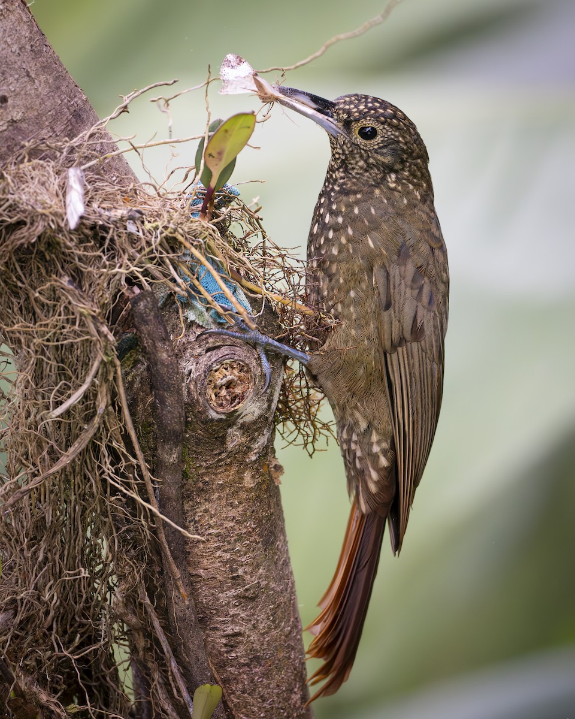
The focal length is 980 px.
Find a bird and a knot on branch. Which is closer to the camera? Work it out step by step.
Bird: pixel (374, 340), depth ≈ 33.4 cm
Knot on branch: pixel (226, 380), depth ≈ 26.9 cm
Depths: 26.9 < 33.4
Closer: knot on branch
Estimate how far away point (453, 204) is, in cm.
38.5
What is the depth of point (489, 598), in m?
0.40
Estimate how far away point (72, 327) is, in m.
0.26
